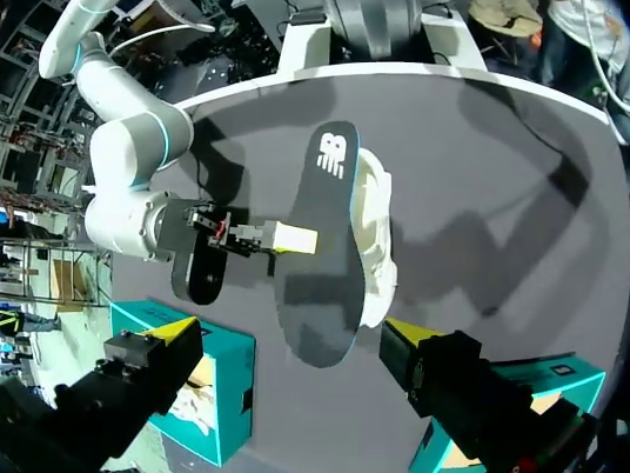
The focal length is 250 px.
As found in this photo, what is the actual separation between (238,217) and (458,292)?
475mm

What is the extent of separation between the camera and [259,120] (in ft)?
1.803

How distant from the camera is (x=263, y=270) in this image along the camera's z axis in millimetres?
497

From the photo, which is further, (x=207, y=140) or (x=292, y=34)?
(x=292, y=34)

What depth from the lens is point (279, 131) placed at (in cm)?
52.9

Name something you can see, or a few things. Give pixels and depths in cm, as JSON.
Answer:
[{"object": "dark insole", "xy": [322, 246], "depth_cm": 23.4}]

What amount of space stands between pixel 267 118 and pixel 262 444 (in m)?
0.805

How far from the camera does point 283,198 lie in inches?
19.84

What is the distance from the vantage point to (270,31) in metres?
0.979

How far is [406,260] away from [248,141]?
43.6cm

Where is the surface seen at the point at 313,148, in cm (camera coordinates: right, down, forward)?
(-0.1, -9.8, 26.8)

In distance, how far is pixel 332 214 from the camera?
24.0cm

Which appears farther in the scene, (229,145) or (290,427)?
(229,145)

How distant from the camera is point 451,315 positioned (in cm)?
38.7

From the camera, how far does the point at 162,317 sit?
1.566ft

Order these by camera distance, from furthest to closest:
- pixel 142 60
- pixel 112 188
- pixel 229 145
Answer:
1. pixel 142 60
2. pixel 229 145
3. pixel 112 188

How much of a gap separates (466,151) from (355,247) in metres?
0.369

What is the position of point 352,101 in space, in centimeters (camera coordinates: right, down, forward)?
(8.5, -29.5, 48.8)
